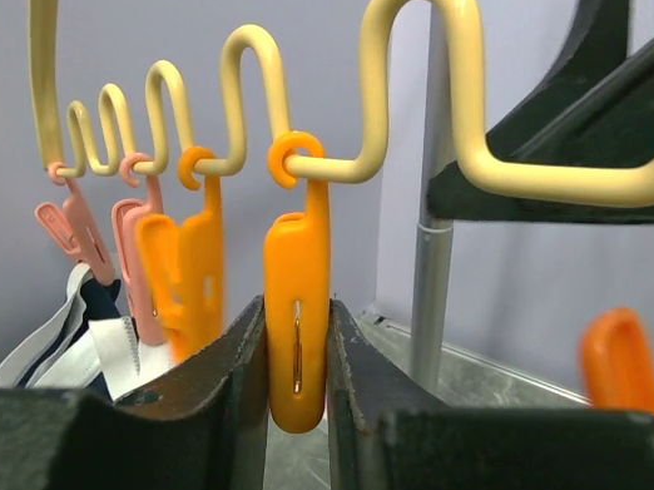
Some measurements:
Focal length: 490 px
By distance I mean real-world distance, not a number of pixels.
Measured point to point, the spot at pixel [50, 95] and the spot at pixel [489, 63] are 43.0 cm apart.
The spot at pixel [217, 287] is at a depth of 16.4 cm.
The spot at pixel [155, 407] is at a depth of 6.8 cm.
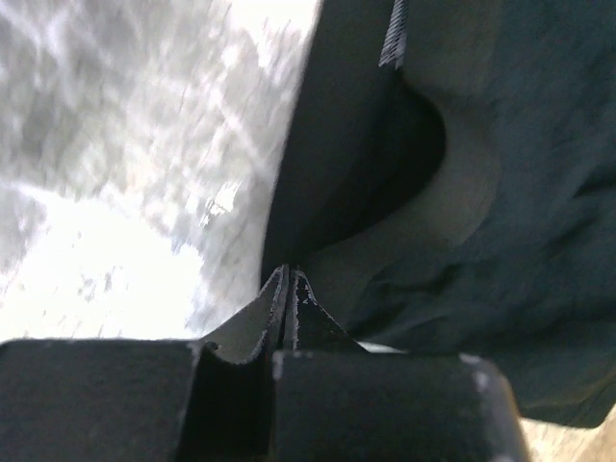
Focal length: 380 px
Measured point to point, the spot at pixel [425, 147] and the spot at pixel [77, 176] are 14.3 cm apart.
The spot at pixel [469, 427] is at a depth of 3.0 cm.
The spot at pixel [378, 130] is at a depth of 15.3 cm.
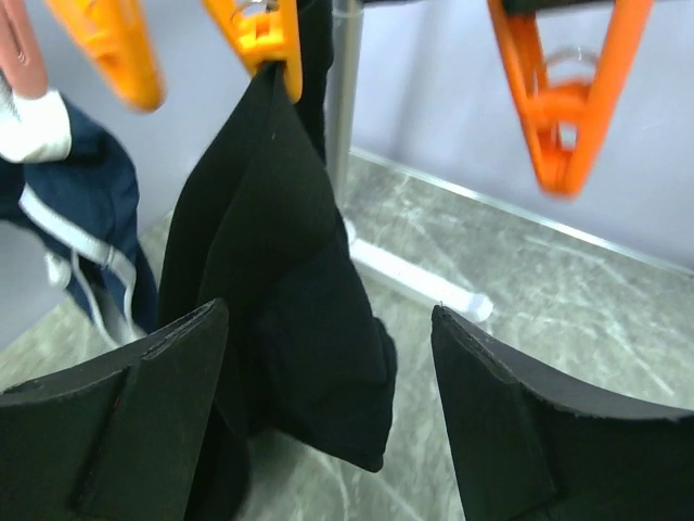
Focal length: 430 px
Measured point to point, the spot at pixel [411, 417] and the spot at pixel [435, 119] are 41.4 cm apart.
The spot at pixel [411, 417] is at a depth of 36.5 cm.
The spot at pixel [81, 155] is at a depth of 19.0 cm.
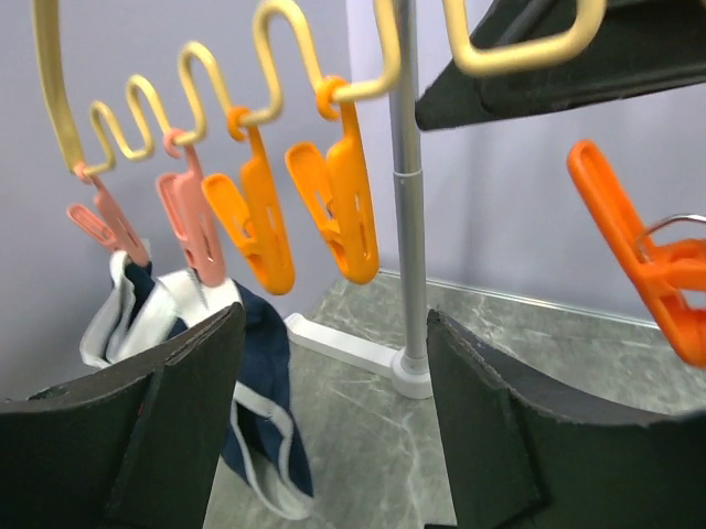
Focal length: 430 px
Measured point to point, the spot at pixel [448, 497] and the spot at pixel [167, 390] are 35.6 cm apart.
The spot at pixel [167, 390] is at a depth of 8.8 cm.
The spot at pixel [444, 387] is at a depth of 12.1 cm.
